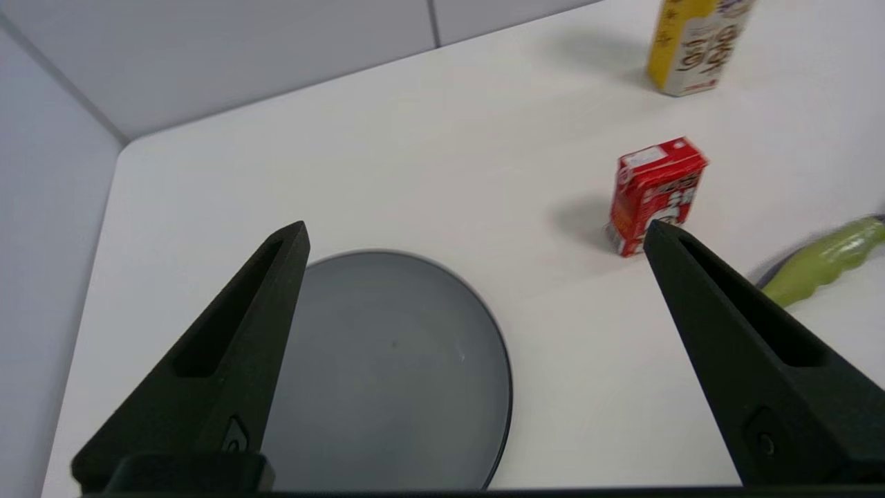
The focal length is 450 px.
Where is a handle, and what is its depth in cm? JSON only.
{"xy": [823, 259], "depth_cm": 30.1}
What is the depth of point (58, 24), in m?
0.435
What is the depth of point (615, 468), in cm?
27.6
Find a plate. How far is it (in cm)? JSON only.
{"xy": [388, 366], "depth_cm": 32.8}
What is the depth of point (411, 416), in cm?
30.7
